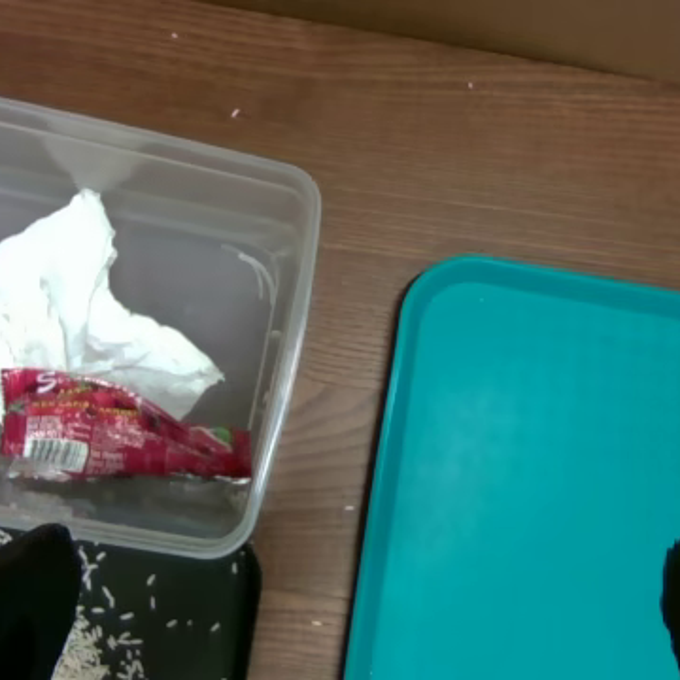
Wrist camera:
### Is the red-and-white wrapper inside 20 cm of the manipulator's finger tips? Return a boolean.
false

